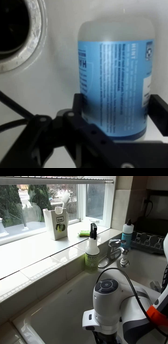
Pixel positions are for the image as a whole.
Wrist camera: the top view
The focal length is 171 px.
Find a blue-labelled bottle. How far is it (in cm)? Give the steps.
Location: (114, 86)
Endpoints: (79, 77), (150, 79)
Size in pixels = √((150 − 79)² + (79 − 77)²) = 71 px
Actual size ≈ 6.3 cm
Distance = focal length × actual size ÷ size in pixels = 171 × 6.3 ÷ 71 = 15.2 cm
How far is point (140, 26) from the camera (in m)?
0.132
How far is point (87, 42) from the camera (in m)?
0.137
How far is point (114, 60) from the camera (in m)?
0.132
